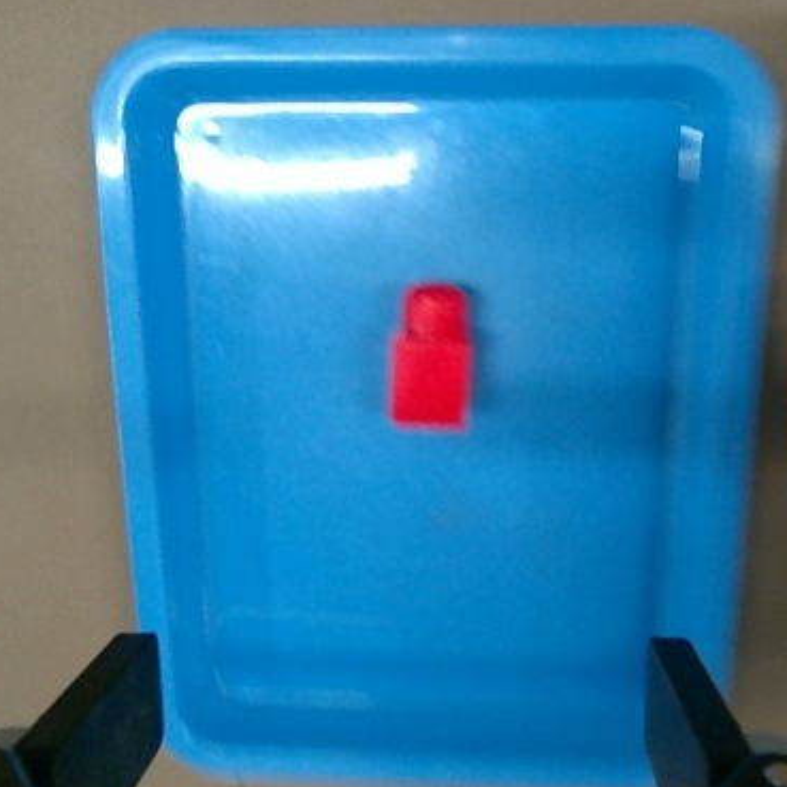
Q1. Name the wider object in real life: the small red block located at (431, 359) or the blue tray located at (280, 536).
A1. the blue tray

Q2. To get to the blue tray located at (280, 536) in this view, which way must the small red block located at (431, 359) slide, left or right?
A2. left

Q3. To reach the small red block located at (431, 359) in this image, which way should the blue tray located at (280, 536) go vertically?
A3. up

